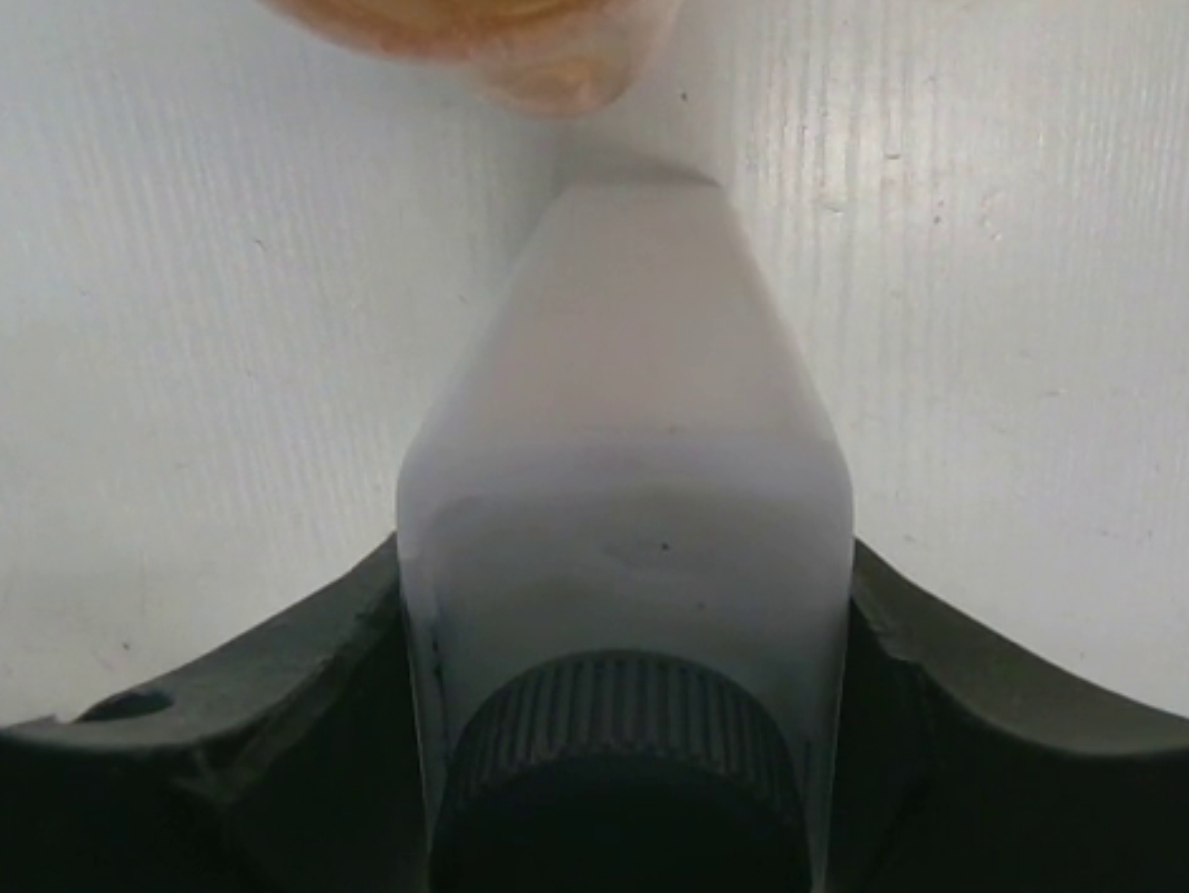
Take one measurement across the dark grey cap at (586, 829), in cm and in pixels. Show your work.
Physical span ≈ 3.3 cm
Edges: (436, 829), (803, 829)
Span in pixels = 803 − 436 = 367 px
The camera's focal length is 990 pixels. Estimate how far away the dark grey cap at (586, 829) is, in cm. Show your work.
Distance from the camera = focal length × physical span ÷ span in pixels = 990 × 3.3 ÷ 367 = 8.9 cm
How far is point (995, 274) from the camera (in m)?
0.248
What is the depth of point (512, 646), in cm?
9.7
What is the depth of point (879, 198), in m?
0.241
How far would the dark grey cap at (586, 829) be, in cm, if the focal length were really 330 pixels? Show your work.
Distance from the camera = focal length × physical span ÷ span in pixels = 330 × 3.3 ÷ 367 = 3.0 cm
